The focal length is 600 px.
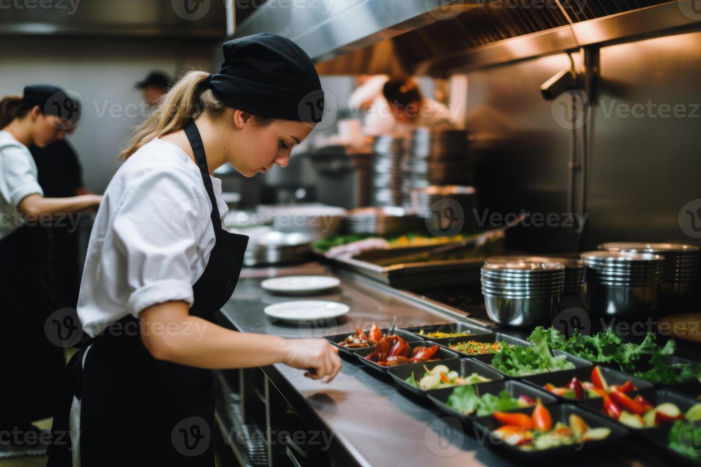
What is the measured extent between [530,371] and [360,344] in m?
0.48

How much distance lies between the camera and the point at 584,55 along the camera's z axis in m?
2.41

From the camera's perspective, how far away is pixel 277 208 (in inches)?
176

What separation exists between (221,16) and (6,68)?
86.6 inches

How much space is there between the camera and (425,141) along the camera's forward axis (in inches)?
132

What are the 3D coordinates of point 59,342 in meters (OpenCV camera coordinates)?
(-1.79, 0.67, 3.70)

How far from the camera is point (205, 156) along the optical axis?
4.45ft

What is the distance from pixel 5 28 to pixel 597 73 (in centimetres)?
540

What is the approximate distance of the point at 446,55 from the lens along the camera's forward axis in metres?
2.87

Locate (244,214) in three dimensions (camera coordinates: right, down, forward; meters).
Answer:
(-0.78, -0.14, 4.44)

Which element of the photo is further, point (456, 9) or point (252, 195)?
point (252, 195)

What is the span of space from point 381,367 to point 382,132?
2859 millimetres

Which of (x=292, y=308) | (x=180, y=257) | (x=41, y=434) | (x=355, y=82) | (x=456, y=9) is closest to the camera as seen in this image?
(x=180, y=257)

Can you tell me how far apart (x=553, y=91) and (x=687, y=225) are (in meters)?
0.72

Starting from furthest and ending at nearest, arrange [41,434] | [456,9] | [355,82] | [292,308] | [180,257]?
[355,82]
[41,434]
[292,308]
[456,9]
[180,257]

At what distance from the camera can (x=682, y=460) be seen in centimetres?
97

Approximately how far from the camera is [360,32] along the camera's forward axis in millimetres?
2145

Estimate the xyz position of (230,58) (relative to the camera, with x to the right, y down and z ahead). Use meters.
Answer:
(-0.28, -0.40, 1.38)

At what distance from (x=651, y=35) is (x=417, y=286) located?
1.28 m

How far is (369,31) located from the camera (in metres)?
2.07

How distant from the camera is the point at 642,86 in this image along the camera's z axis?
221 centimetres

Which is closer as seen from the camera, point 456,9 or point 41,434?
point 456,9

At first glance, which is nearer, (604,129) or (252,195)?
(604,129)
